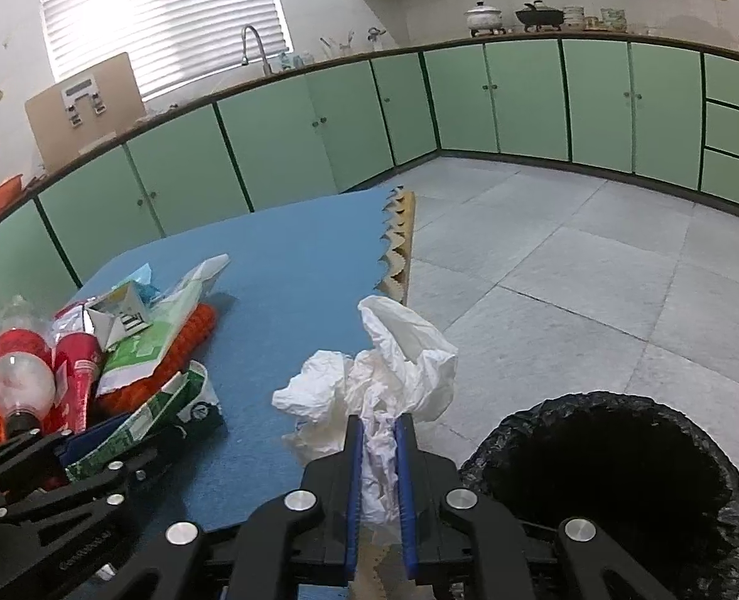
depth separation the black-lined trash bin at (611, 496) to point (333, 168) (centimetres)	158
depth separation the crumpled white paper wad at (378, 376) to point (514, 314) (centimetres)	87
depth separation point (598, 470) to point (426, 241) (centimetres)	107
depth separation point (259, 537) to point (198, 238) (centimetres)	46
